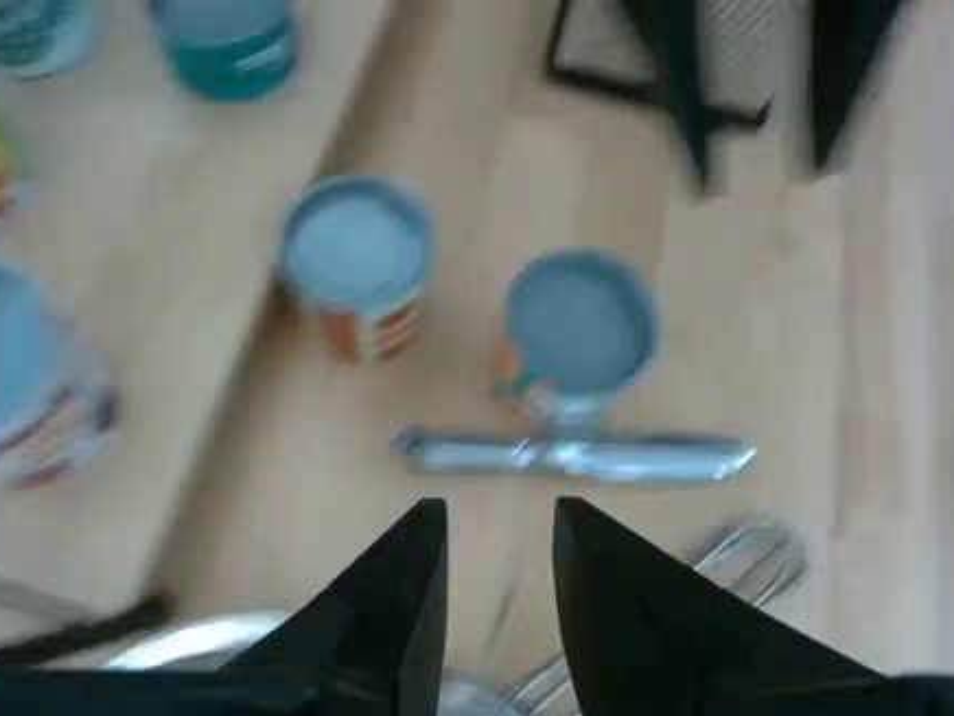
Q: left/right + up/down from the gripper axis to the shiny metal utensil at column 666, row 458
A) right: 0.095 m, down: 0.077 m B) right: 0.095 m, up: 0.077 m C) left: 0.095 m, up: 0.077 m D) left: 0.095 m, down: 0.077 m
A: A) right: 0.095 m, down: 0.077 m
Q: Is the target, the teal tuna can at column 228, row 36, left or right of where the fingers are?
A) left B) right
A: A) left
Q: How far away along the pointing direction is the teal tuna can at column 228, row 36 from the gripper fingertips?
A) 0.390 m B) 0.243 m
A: B) 0.243 m
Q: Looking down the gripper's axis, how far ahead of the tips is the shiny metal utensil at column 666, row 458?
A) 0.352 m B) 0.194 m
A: B) 0.194 m
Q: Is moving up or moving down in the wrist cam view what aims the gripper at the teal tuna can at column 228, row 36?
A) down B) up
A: B) up
